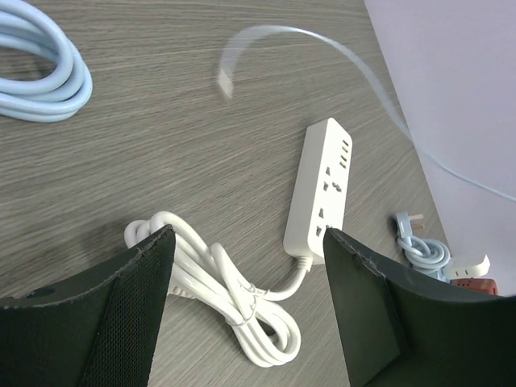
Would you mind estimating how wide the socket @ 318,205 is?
5.8 cm.
